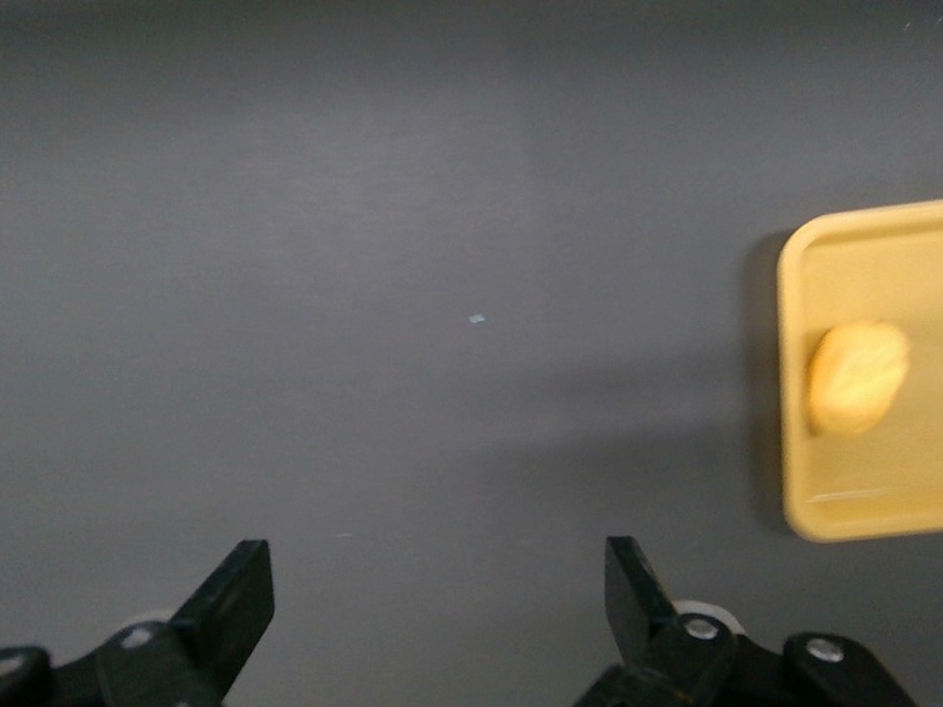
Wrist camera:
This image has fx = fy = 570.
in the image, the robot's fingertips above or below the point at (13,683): Above.
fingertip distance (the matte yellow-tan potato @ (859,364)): 395 millimetres.
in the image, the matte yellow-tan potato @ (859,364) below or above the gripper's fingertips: Above.
